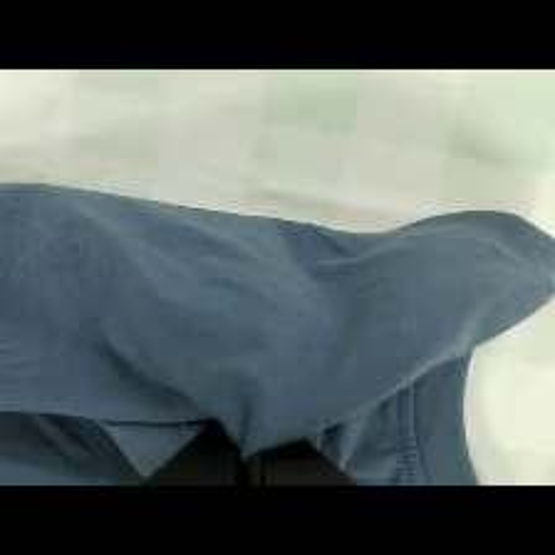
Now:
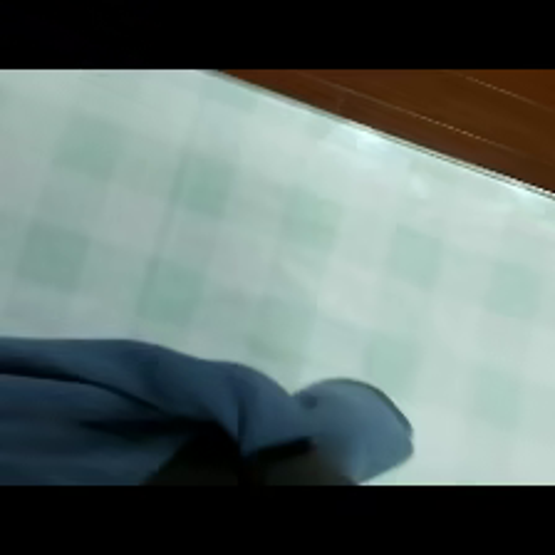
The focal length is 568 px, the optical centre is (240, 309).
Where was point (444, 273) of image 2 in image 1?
out of view
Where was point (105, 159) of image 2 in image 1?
out of view
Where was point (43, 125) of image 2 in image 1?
out of view
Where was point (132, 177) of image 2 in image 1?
out of view
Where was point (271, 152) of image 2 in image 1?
out of view
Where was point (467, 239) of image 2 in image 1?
out of view
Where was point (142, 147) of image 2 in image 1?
out of view
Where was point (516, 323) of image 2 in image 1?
out of view
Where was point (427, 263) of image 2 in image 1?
out of view
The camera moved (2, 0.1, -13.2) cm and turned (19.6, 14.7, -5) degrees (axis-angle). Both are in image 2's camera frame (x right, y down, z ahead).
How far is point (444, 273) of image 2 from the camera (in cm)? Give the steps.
Match in image 1: out of view, so can't triangulate
Depth by eye: about 41.0 cm
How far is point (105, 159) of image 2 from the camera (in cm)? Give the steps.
Match in image 1: out of view, so can't triangulate
Depth by eye: about 38.9 cm
